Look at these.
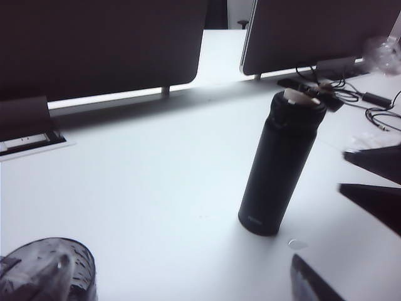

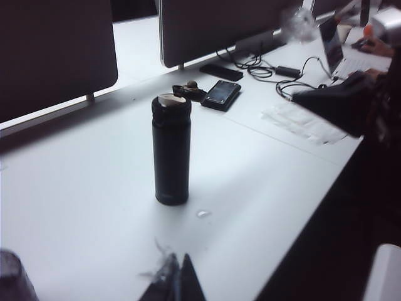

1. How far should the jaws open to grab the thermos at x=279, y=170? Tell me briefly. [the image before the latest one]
2.4 in
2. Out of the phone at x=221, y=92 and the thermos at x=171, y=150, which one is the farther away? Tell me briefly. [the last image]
The phone lies farther out.
